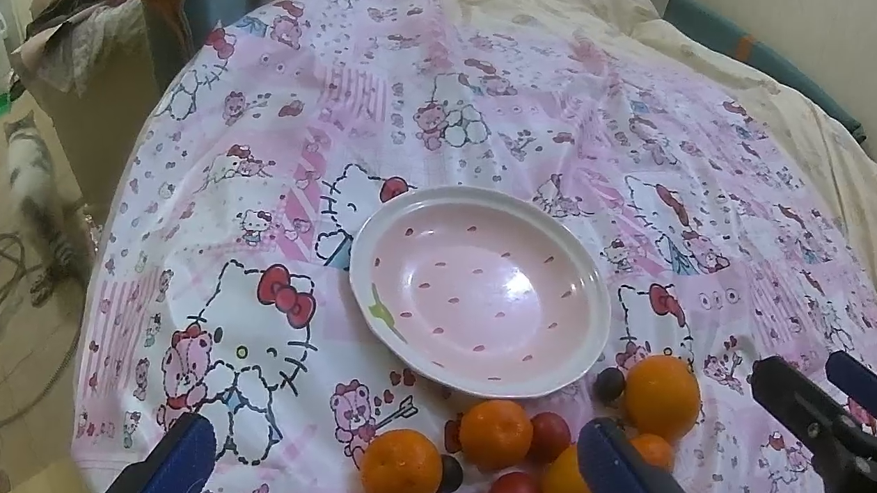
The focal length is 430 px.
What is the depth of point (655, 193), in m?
0.414
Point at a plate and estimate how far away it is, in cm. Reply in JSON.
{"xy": [590, 295], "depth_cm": 31.6}
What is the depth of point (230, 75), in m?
0.405
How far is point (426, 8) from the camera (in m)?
0.591
